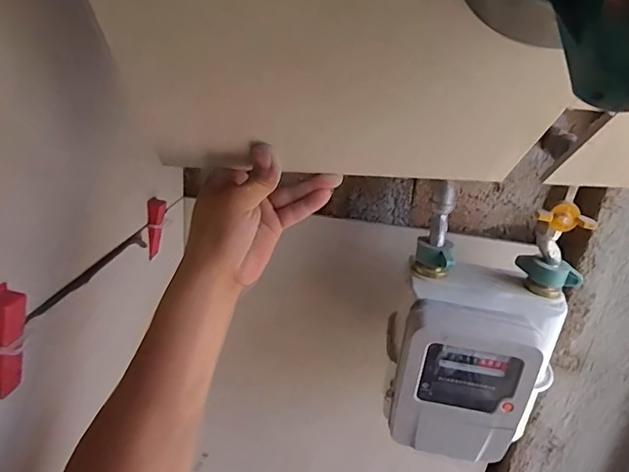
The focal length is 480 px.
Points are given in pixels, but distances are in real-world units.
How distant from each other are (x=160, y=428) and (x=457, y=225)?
0.455m

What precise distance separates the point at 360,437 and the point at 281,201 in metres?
0.552

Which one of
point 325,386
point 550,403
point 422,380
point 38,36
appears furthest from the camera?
point 325,386

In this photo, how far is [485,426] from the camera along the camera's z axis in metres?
0.505

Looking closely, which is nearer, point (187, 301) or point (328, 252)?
point (187, 301)

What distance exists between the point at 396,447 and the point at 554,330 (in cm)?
41.9

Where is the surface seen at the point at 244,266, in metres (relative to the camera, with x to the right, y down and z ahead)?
(-0.057, 0.025, 0.400)

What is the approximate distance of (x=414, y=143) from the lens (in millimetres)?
431

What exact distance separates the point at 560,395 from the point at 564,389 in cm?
1.2

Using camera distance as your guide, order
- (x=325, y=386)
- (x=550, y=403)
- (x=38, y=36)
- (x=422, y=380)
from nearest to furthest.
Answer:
(x=38, y=36), (x=422, y=380), (x=550, y=403), (x=325, y=386)

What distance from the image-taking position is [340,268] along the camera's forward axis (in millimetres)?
778

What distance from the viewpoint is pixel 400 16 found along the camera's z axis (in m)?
0.387

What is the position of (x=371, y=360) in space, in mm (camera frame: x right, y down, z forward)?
(98, 210, 806)

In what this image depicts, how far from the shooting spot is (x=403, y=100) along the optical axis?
0.416 metres

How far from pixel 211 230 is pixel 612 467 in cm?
74.5

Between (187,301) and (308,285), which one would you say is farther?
(308,285)

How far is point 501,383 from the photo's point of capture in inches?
18.80

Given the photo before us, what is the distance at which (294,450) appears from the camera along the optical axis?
0.831 m

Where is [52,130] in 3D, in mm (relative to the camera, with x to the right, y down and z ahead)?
(-207, -84, 399)

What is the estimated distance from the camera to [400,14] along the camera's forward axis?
0.387m

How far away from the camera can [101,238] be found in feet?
1.701

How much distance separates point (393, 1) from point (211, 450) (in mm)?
755
